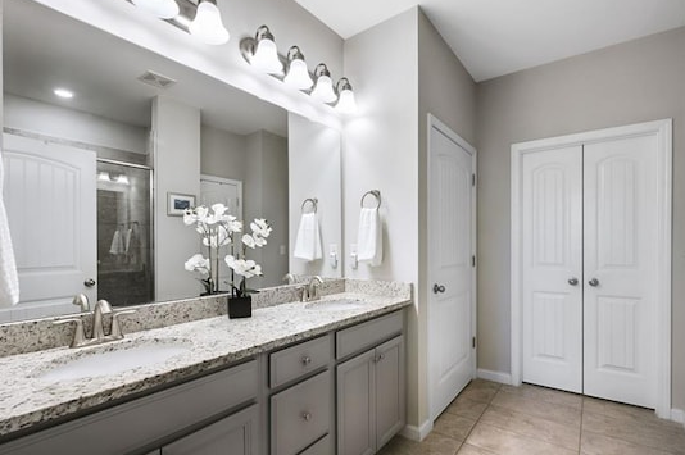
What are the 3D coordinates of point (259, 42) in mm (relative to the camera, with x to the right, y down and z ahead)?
(-419, -941, 1851)

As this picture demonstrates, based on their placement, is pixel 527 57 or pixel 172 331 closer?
pixel 172 331

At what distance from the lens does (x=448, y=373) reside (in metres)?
2.47

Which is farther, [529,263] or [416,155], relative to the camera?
[529,263]

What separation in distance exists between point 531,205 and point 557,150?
47 cm

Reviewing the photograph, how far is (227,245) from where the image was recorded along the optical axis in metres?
1.75

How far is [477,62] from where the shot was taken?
9.20 feet

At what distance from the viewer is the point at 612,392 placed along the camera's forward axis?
8.01ft

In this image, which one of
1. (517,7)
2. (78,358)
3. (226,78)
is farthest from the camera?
(517,7)

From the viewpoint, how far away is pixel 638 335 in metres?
2.37

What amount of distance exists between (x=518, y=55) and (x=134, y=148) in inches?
108

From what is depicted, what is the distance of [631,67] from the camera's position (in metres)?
2.46

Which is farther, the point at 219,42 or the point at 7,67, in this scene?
the point at 219,42

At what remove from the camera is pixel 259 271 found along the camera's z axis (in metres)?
1.74

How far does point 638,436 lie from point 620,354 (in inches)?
24.0

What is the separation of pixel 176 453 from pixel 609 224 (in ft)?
9.79

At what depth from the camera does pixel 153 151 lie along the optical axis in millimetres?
1532

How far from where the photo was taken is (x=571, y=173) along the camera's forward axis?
2.67 m

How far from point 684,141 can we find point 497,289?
161 centimetres

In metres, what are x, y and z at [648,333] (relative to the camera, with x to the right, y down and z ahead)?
(2.19, 0.76, 2.32)

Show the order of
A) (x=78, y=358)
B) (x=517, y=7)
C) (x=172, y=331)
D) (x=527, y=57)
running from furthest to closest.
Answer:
1. (x=527, y=57)
2. (x=517, y=7)
3. (x=172, y=331)
4. (x=78, y=358)

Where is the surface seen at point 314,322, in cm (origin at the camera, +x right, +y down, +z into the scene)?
(-12, 42, 151)

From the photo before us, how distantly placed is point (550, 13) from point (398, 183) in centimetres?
147
